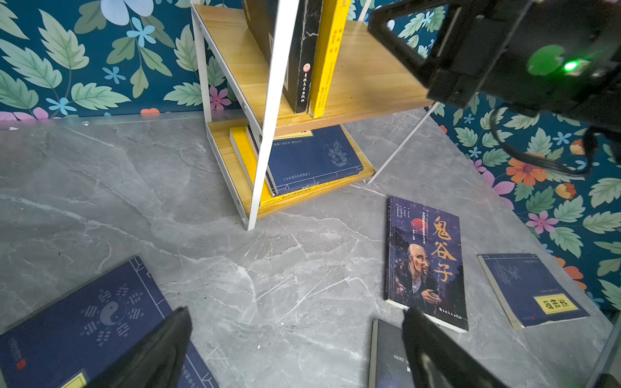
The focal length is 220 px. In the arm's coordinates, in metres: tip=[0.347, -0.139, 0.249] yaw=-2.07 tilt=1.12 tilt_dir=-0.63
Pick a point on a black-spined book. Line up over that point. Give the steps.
Black-spined book: at (423, 249)
Spot straight below the gripper: (247, 353)
Error right in the image ≈ 0.313 m
Error up in the image ≈ 0.153 m
Image right, in the arm's axes = (cos(yaw), sin(yaw)) = (cos(-2.07), sin(-2.07)) = (-0.479, -0.878)
Image up, in the arm's axes = (-sin(yaw), cos(yaw)) = (0.878, -0.479)
Move = error right × image right + error up × image up = 0.313 × (-0.479, -0.878) + 0.153 × (0.878, -0.479) = (-0.016, -0.348) m
New position = tip + move = (0.347, -0.139) + (-0.016, -0.348) = (0.331, -0.487) m
Distance to move = √((-0.016)² + (-0.348)²) = 0.348 m
Already lined up (within 0.02 m)? 0.348 ≥ 0.02, so no
